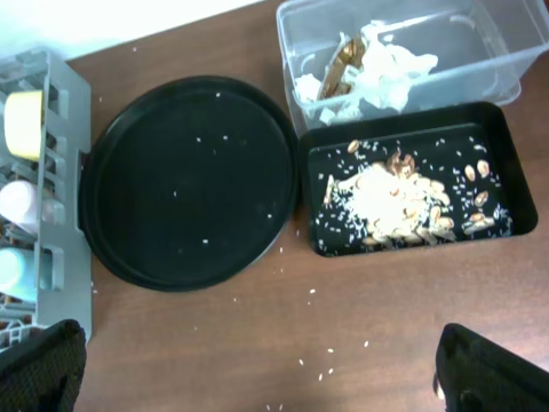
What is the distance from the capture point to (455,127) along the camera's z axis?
0.537 meters

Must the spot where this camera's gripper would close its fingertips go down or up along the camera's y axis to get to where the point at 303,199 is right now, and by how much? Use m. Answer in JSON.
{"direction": "up", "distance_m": 0.044}

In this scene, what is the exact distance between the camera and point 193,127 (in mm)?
619

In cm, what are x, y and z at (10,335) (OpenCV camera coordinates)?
(-39.9, 19.7, 54.1)

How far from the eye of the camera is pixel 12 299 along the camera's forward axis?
1.762 feet

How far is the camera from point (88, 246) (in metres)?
0.578

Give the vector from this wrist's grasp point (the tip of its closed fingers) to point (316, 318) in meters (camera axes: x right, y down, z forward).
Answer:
(0.058, 0.112, 0.393)

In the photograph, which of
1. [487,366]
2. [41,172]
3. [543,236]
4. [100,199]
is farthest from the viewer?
[100,199]

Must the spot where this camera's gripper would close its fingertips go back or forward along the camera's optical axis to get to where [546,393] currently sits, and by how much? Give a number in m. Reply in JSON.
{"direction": "back", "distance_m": 0.032}

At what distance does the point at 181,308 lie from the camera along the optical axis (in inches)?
20.66

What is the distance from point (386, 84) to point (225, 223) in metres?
0.288

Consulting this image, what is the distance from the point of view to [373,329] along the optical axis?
472 millimetres

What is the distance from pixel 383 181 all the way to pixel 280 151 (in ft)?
0.521

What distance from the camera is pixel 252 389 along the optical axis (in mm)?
473

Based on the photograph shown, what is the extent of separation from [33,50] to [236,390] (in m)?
0.637

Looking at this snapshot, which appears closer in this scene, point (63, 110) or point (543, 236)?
point (543, 236)

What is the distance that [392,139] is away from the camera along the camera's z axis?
21.59 inches

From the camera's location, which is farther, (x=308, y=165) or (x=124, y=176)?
(x=124, y=176)

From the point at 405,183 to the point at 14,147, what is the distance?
22.94 inches

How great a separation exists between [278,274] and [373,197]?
169 mm

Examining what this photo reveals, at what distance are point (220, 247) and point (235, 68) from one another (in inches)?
12.71

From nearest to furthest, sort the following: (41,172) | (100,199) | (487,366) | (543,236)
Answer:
(487,366) → (543,236) → (41,172) → (100,199)

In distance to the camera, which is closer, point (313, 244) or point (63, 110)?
point (313, 244)

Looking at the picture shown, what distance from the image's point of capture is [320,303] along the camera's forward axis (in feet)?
1.617

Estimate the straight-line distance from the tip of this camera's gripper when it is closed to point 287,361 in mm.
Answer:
417

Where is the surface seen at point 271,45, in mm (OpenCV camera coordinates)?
(-5, -283, 651)

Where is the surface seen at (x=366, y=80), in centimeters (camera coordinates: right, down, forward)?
(13.7, -18.7, 56.0)
